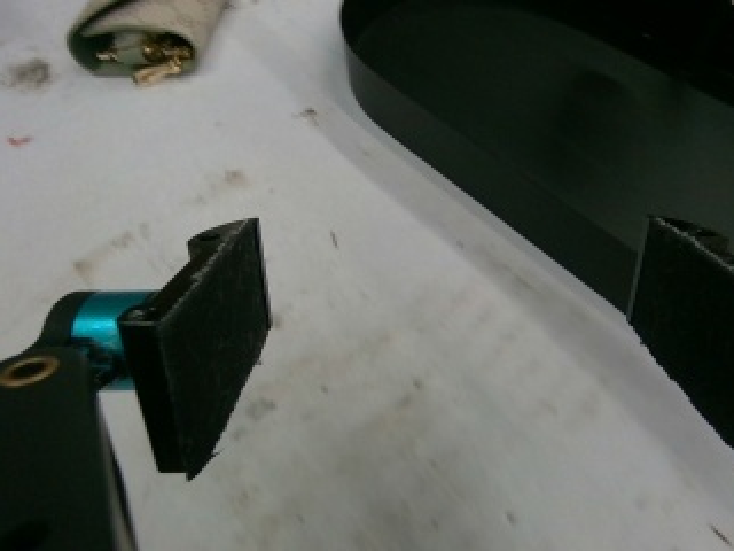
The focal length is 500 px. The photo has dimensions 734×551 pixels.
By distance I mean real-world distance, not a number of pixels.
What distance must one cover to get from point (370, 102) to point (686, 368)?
0.180 metres

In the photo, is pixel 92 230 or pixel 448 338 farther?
pixel 92 230

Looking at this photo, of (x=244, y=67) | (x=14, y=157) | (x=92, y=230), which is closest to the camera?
(x=92, y=230)

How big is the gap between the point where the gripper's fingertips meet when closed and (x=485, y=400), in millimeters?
58

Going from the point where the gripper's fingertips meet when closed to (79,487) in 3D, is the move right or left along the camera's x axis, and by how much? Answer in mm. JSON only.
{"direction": "left", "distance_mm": 45}

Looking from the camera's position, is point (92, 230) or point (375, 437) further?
point (92, 230)

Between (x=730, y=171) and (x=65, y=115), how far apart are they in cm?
30.9

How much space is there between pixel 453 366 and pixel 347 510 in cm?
5.4

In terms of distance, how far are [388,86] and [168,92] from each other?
123 millimetres

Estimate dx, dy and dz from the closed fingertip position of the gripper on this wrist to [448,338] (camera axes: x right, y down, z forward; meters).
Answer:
(0.009, 0.015, 0.057)

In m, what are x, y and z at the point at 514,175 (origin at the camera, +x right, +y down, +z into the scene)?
(0.053, -0.035, 0.173)

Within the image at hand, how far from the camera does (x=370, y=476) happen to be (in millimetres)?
146

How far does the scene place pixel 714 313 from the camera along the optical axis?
0.255 ft

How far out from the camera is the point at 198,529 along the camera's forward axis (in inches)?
5.64

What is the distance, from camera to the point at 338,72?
261mm

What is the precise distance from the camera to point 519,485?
5.51 inches

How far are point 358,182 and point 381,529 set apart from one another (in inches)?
5.26

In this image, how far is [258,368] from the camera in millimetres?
169

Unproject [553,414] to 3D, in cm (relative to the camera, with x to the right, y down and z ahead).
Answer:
(5.8, 4.3, 15.0)

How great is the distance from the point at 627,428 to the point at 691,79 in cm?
18.4

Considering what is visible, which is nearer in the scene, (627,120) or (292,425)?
(292,425)

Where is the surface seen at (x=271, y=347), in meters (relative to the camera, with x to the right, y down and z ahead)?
(-0.032, 0.025, 0.173)

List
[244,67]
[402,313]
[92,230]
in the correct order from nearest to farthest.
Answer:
[402,313] < [92,230] < [244,67]

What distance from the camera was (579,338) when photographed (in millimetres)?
164

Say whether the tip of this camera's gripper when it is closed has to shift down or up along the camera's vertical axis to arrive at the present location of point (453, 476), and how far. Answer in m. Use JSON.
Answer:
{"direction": "down", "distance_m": 0.052}

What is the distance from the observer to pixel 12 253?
0.685 ft

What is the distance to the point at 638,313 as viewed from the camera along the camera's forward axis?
10.2 centimetres
